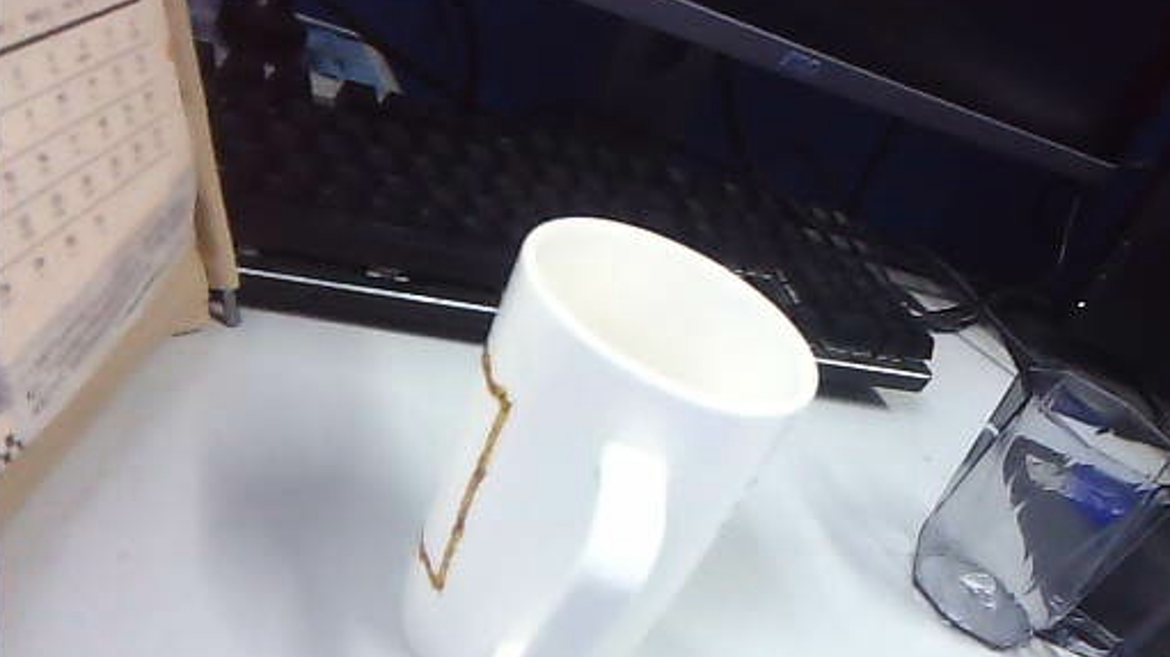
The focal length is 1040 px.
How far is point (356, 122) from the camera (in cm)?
45.3
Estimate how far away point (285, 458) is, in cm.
33.5
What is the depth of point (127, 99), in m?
0.289
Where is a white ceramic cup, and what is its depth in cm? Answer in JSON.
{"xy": [646, 381], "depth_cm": 23.2}
